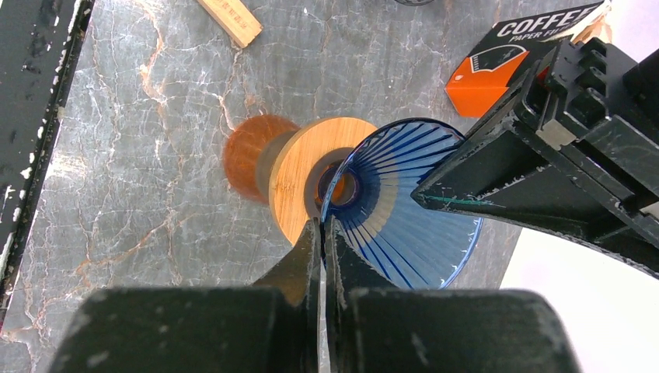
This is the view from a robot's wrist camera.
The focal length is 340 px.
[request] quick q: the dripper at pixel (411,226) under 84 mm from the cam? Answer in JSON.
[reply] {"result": false}
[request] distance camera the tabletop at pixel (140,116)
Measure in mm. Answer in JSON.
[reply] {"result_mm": 285}
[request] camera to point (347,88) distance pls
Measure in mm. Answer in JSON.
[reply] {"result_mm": 378}
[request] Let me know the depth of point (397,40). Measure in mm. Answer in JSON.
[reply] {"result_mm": 396}
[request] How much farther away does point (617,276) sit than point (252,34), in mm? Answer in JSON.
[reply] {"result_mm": 233}
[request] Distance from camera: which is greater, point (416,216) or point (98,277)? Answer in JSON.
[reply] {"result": "point (98,277)"}
